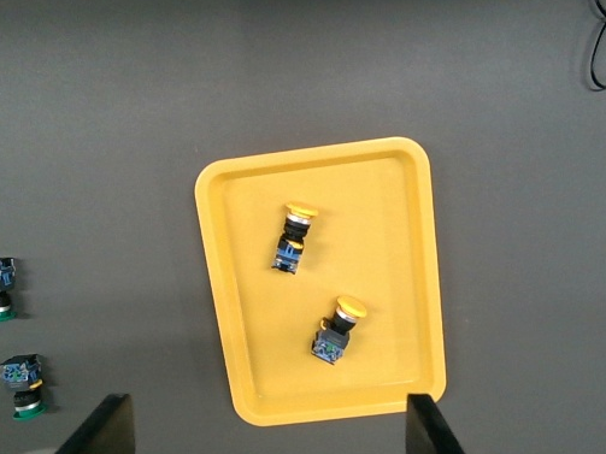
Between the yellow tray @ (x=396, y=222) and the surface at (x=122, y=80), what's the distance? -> 36.0 cm
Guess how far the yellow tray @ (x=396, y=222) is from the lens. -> 55.7 cm
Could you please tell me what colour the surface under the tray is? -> The surface under the tray is grey.
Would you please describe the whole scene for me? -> A yellow rectangular tray with rounded corners sits on a plain grey surface, holding two small dark devices with yellow round ends. Two similar devices with green round ends are at the left edge of the photo, one of them partly cut off. The dark tips of a gripper show at the bottom, and a bit of black cable is visible in the top right corner.
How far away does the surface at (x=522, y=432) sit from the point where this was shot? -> 60.3 cm
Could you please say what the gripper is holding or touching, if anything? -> The gripper doesn't appear to be holding anything, as its jaws are open with nothing gripped between them.
